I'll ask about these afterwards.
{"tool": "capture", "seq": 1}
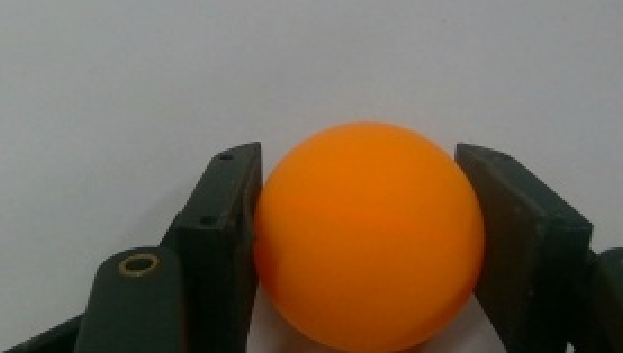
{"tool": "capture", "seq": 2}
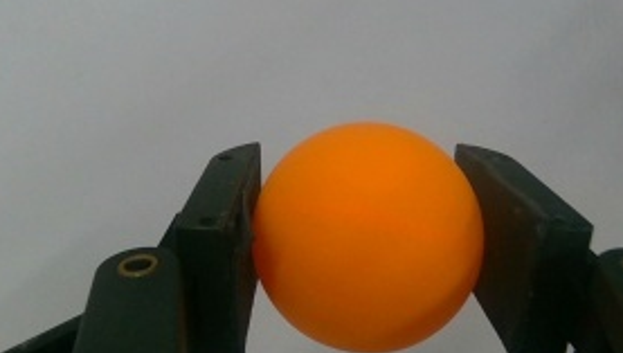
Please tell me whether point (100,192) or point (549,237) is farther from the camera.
point (100,192)

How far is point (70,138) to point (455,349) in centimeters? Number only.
17.9

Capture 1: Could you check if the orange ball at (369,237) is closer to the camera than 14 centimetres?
yes

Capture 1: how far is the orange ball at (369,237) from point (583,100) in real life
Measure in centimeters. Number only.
9.1

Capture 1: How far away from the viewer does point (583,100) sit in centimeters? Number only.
12.7

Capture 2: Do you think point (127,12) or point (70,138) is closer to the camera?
point (70,138)

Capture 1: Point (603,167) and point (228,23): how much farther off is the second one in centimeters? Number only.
3.0

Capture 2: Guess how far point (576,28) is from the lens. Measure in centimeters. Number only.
26.6

